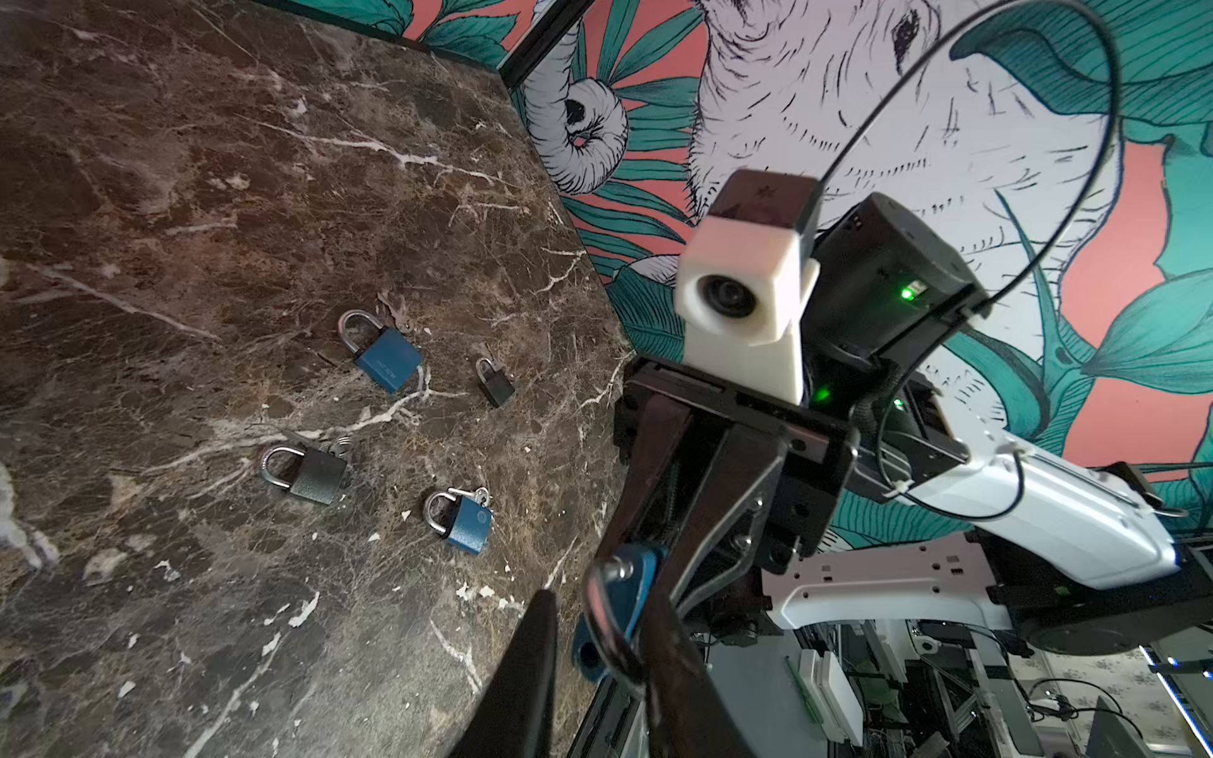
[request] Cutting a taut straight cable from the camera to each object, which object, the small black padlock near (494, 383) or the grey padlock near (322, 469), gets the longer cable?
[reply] the small black padlock
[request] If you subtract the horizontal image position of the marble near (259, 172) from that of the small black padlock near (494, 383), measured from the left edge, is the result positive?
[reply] yes
